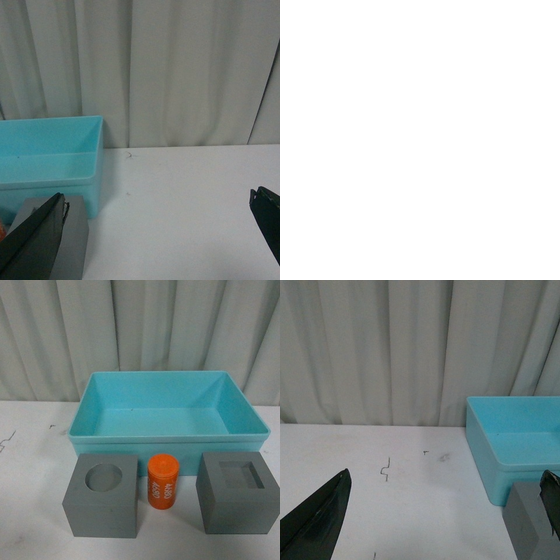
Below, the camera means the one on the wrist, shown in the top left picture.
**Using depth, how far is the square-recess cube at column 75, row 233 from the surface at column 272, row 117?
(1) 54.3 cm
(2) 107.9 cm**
(1) 54.3 cm

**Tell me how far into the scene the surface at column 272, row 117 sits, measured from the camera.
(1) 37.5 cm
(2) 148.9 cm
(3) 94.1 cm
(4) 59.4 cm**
(4) 59.4 cm

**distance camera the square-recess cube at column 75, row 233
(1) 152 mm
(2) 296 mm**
(2) 296 mm

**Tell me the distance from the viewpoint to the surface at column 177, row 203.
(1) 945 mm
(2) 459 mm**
(2) 459 mm

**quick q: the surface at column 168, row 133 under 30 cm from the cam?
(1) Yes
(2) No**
(2) No

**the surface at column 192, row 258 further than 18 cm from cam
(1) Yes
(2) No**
(1) Yes

